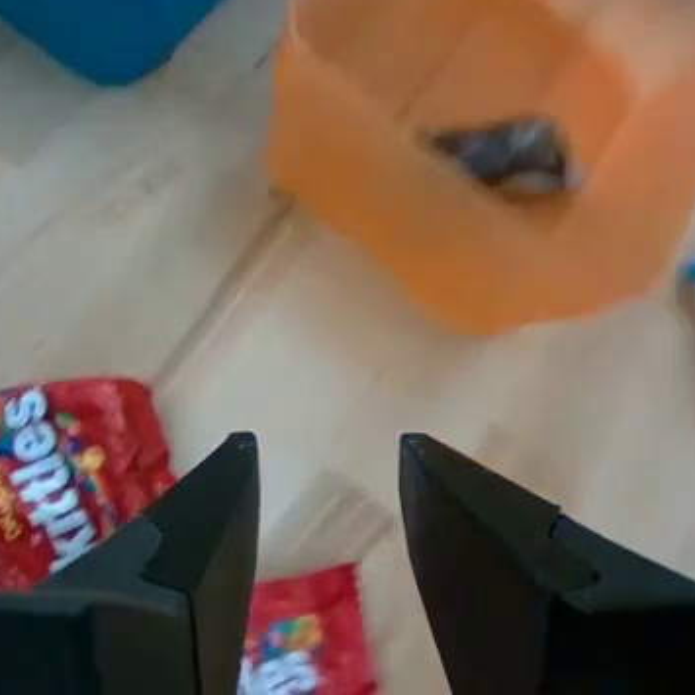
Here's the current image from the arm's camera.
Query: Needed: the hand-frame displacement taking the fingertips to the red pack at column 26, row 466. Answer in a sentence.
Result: To bring the fingertips to the red pack at column 26, row 466, the gripper must move 0.075 m left, 0.030 m down and 0.049 m forward.
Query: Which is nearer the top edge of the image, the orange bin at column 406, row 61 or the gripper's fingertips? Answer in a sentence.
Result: The orange bin at column 406, row 61 is nearer the top of the image than the gripper's fingertips.
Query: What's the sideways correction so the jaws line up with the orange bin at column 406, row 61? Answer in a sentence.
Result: The left/right gap between the gripper fingers and the orange bin measures 0.043 m right.
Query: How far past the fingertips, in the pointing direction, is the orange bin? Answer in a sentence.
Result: Measured along the approach axis, the fingertips are short of the orange bin by 0.183 m.
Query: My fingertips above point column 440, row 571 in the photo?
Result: Yes.
